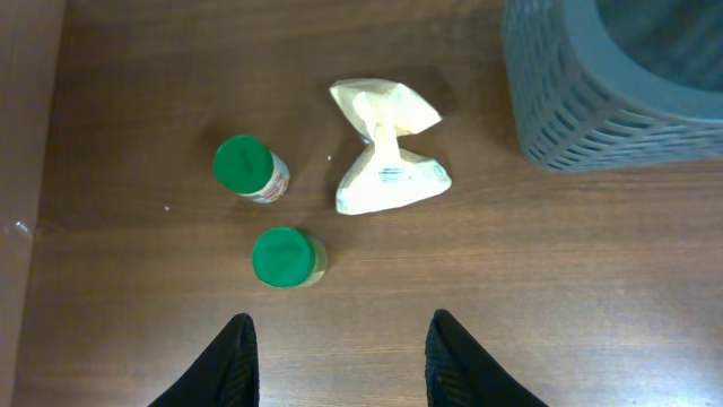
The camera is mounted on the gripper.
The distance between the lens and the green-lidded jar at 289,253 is 39.3 centimeters.
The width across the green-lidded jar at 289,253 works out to 8.8 centimeters.
